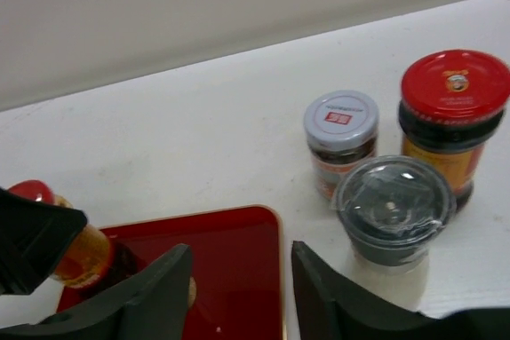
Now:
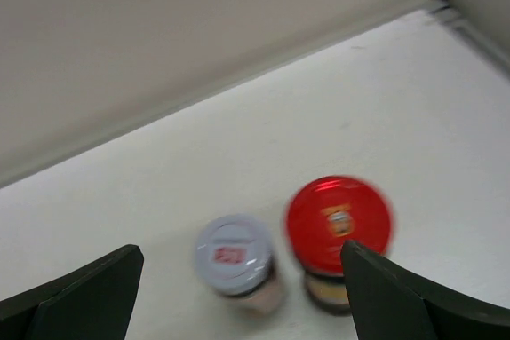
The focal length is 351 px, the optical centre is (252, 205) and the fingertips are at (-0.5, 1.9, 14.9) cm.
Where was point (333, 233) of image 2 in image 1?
[448, 88]
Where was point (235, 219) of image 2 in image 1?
[349, 94]
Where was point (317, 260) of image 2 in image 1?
[430, 105]
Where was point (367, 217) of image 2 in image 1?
[485, 79]
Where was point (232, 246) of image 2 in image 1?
[341, 112]
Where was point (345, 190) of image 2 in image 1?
[469, 59]
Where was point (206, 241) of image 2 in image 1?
[321, 105]
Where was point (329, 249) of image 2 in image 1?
[443, 99]
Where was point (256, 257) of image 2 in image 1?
[359, 123]
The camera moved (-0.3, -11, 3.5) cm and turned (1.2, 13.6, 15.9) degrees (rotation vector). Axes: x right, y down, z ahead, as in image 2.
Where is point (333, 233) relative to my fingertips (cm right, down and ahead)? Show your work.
Same point in image 1: (448, 88)
Lens distortion: small
Without the rotation = (448, 88) rotated by (-1.2, -13.6, -15.9) degrees = (316, 72)
Shift in y = 72 - 233 = -161 px
Pixels from centre = 72 - 205 = -133 px
Depth = (focal length * move down - pixels from centre * move ahead) / shift = (351 * (-11) - (-133) * 3.5) / (-161) = (-3861 - (-465.5)) / (-161) = -3395.5 / (-161) = 21.1 cm
Right of the camera = (x - centre x) * depth / focal length = (333 - 252) * 21.1 / 351 = 4.9 cm
Down from the camera = (y - centre y) * depth / focal length = (233 - 205) * 21.1 / 351 = 1.7 cm
Offset = (right, down, depth) - fingertips = (4.9, 1.7, 21.1) - (-0.5, 1.9, 14.9) = (5.4, -0.2, 6.2) cm
Between the fingers? no
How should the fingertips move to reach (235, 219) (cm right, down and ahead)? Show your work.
Same point in image 1: (349, 94)
Lens distortion: small
Without the rotation = (349, 94) rotated by (-1.2, -13.6, -15.9) degrees = (232, 94)
Shift in y = 94 - 219 = -125 px
Pixels from centre = 94 - 205 = -111 px
Depth = (focal length * move down - pixels from centre * move ahead) / shift = (351 * (-11) - (-111) * 3.5) / (-125) = (-3861 - (-388.5)) / (-125) = -3472.5 / (-125) = 27.8 cm
Right of the camera = (x - centre x) * depth / focal length = (235 - 252) * 27.8 / 351 = -1.3 cm
Down from the camera = (y - centre y) * depth / focal length = (219 - 205) * 27.8 / 351 = 1.1 cm
Offset = (right, down, depth) - fingertips = (-1.3, 1.1, 27.8) - (-0.5, 1.9, 14.9) = (-0.8, -0.8, 12.9) cm
Between the fingers? no
